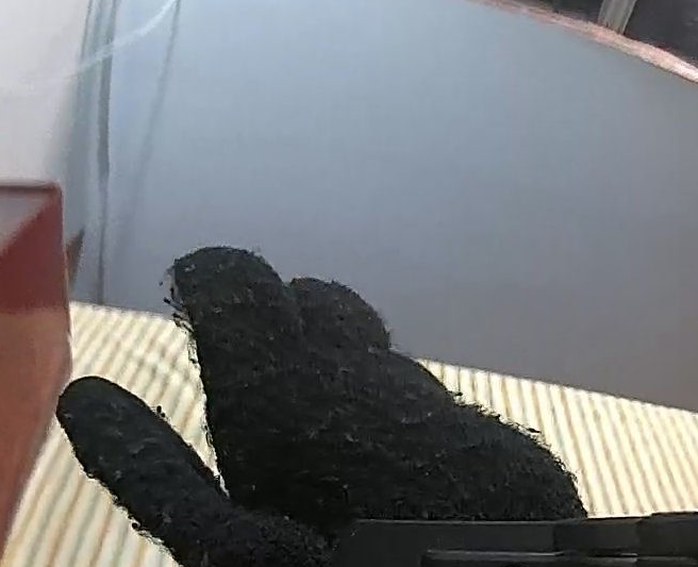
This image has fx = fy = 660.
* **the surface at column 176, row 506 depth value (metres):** 0.12
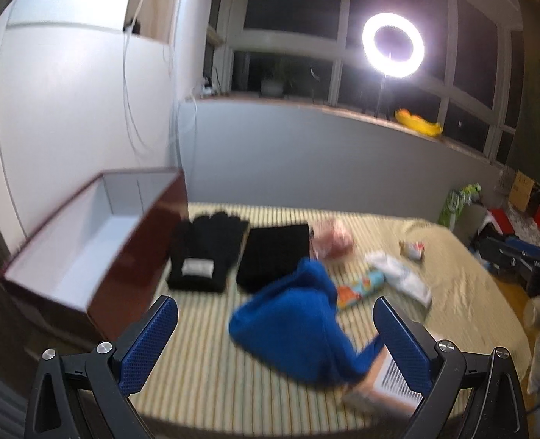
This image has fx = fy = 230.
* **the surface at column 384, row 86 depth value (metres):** 0.69
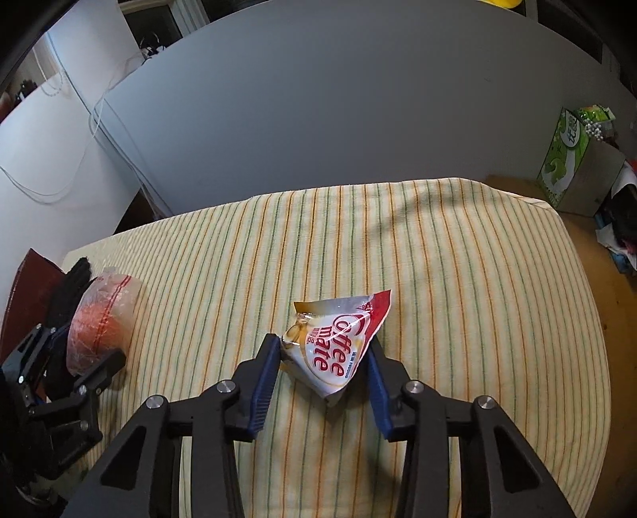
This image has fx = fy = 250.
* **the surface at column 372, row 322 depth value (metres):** 0.11
